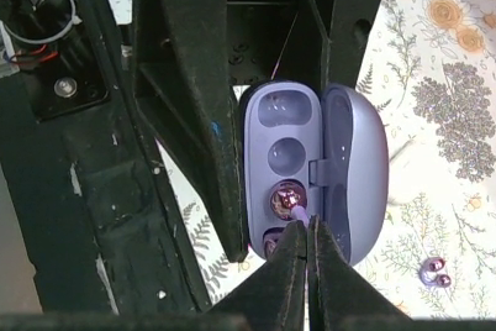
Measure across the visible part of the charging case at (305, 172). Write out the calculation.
True span ≈ 4.7 cm
Edge pixels: (245, 170), (388, 175)
Span in pixels = √((388 - 245)² + (175 - 170)²) = 143 px
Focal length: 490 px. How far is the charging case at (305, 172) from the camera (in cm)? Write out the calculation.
Depth = focal length × true span / span in pixels = 490 × 4.7 / 143 = 16.1 cm
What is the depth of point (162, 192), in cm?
44.7
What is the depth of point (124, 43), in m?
0.460
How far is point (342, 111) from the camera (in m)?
0.155
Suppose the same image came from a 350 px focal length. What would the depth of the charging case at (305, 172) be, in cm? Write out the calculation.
Depth = focal length × true span / span in pixels = 350 × 4.7 / 143 = 11.5 cm
